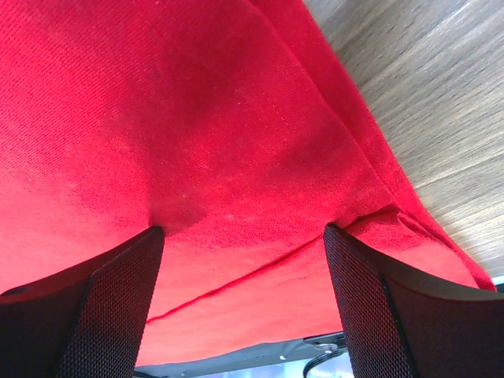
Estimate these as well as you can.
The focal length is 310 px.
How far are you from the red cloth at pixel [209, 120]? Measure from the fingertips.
I'd put it at 68 mm.
